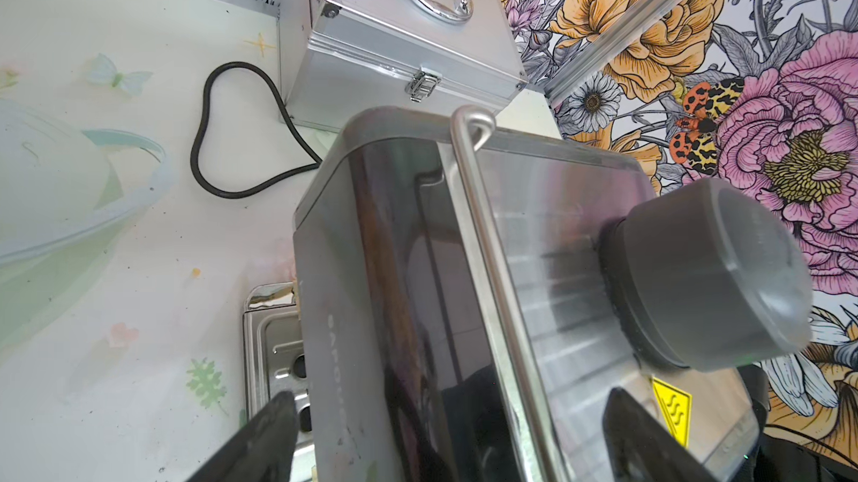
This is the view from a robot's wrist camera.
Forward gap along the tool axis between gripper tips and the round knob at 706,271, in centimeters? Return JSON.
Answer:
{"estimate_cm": 4.7}
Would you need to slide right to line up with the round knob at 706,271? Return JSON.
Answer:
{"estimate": true}
